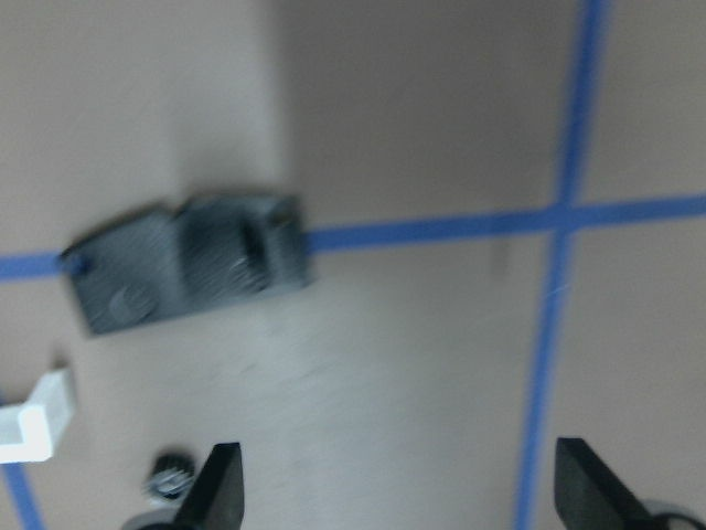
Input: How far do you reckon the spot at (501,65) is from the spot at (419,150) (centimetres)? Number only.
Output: 4.5
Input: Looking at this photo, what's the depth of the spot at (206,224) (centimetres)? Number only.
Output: 21.3
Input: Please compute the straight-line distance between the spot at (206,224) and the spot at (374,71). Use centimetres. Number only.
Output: 9.2
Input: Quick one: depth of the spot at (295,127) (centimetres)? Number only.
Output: 20.5
